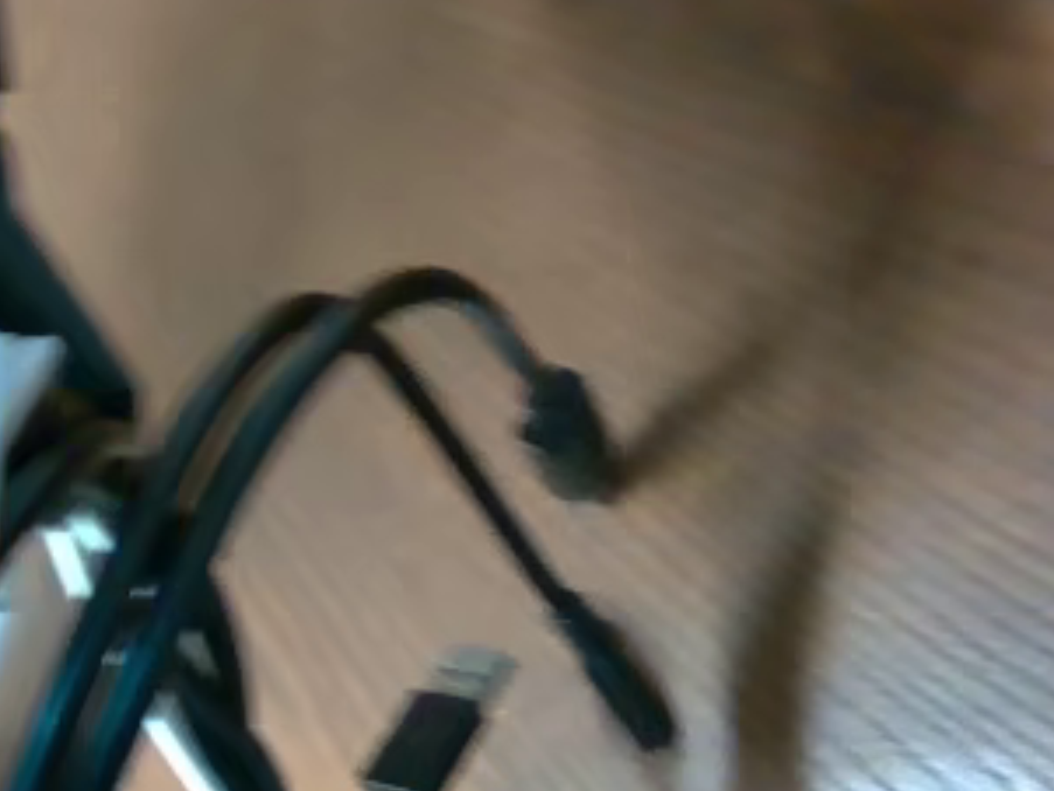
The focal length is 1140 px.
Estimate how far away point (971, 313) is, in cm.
16.6
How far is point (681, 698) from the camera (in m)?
0.200
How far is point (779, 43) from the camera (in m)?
0.198
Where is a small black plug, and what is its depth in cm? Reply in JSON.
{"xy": [562, 428], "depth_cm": 21.4}
